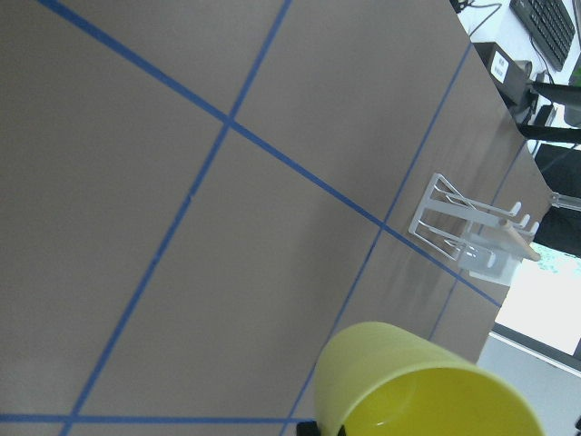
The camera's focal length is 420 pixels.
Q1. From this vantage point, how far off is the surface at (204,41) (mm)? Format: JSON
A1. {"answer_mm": 464}

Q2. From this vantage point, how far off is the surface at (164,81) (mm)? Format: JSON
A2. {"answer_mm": 447}

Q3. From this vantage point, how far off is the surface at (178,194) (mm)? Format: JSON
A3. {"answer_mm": 493}

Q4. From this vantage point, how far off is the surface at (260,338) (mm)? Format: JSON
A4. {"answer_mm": 650}

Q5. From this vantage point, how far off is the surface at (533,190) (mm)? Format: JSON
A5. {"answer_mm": 1241}

